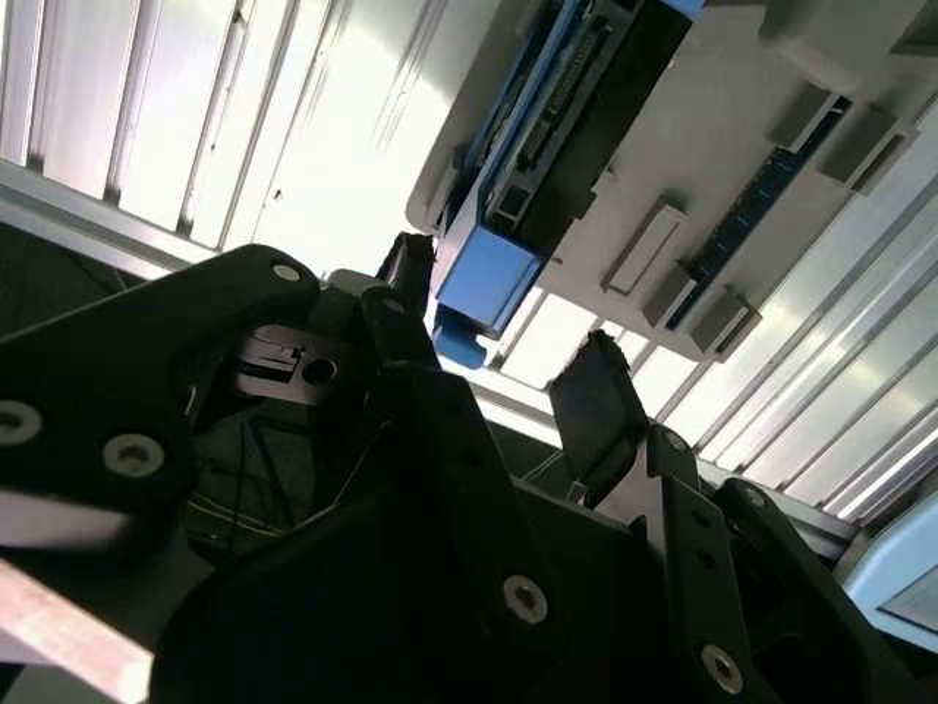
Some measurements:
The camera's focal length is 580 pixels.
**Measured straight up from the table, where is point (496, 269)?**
6.3 inches

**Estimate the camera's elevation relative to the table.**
12.4 inches

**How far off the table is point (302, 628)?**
10.9 inches

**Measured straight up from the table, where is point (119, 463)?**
10.6 inches

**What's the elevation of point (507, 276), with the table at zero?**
6.3 inches

